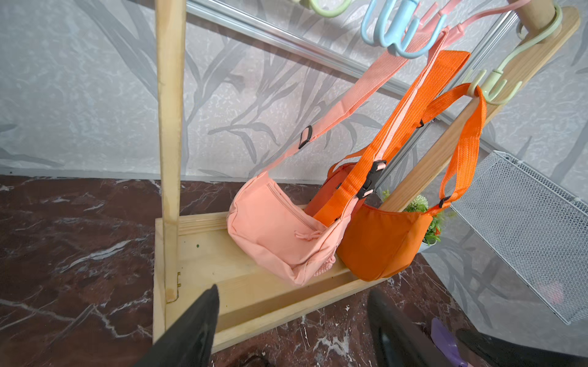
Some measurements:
How much more must the gripper move forward for its fingers to be level with the strap at 331,210, in mm? Number only. Answer: 314
Work out how far left or right the strap at 331,210 is from the claw. (Unit: mm) Number only. Positive means left. Answer: -86
